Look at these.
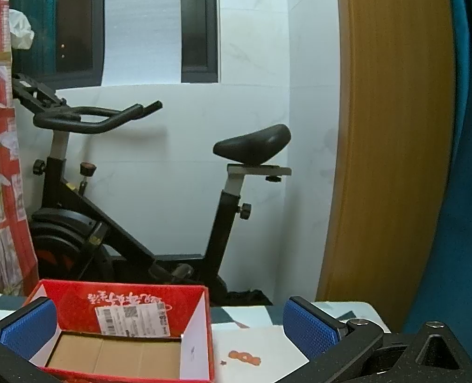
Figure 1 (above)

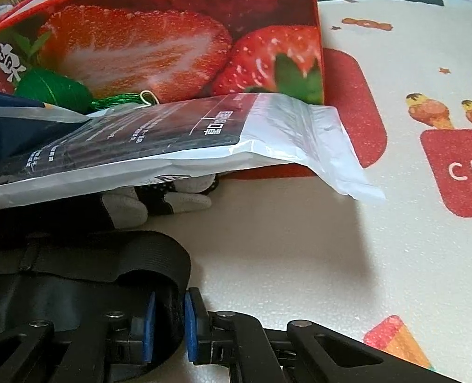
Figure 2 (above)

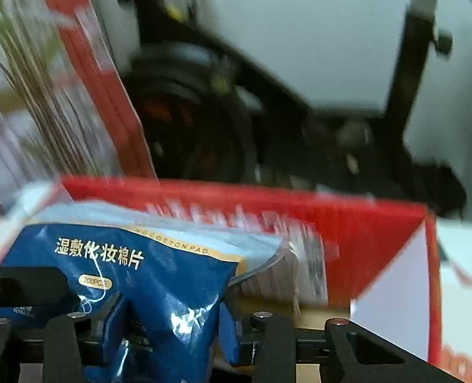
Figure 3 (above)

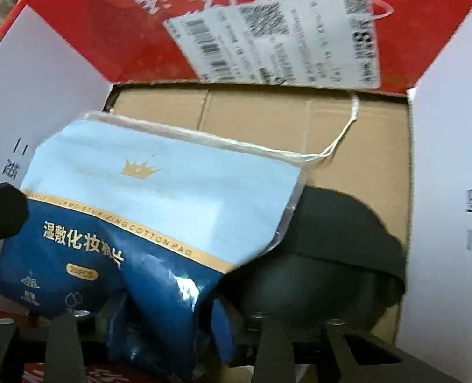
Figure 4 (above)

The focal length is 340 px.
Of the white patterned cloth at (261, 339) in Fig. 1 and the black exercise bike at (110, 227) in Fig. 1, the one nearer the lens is the white patterned cloth.
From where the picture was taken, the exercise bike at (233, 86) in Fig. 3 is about 78.1 cm away.
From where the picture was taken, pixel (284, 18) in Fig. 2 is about 20.1 cm away.
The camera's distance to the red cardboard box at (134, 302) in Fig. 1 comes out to 56.8 cm.
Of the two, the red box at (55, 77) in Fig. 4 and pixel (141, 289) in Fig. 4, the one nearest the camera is pixel (141, 289) in Fig. 4.
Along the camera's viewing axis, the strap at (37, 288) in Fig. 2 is 15.0 cm out.
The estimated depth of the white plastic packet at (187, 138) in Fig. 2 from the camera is 13.7 cm.
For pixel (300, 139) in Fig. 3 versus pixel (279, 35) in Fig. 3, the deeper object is pixel (279, 35) in Fig. 3.
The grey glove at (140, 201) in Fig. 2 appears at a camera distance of 18.4 cm.
